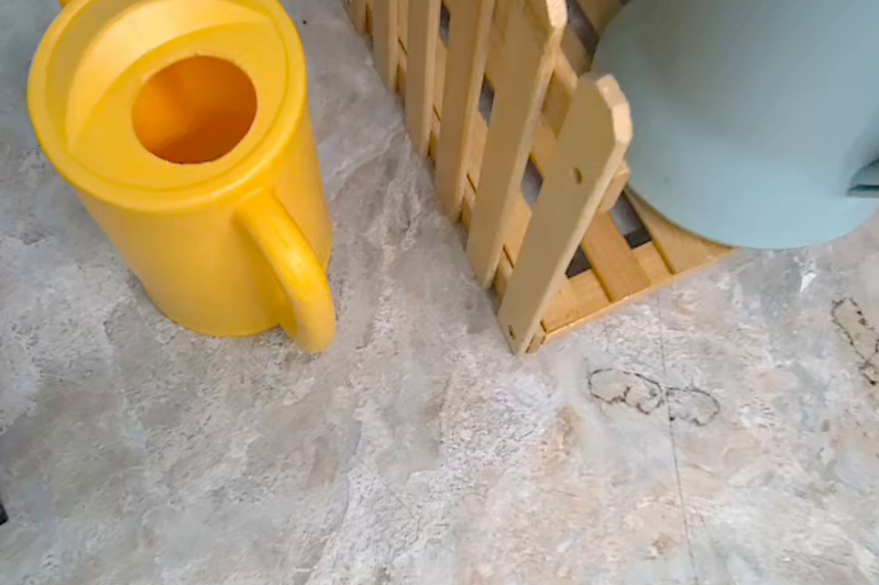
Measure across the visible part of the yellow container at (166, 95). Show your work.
True span ≈ 8.6 cm
Opposite edges: (47, 154), (307, 113)
Span in the image = sqrt((307 - 47)^2 + (154 - 113)^2) = 263 px
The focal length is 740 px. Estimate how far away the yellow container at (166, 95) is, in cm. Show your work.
Distance = focal length * true span / span in the image = 740 * 8.6 / 263 = 24.2 cm
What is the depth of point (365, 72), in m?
0.39
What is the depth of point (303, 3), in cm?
40.6
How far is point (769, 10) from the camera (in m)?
0.25
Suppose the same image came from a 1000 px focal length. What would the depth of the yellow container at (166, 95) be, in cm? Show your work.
Distance = focal length * true span / span in the image = 1000 * 8.6 / 263 = 32.7 cm
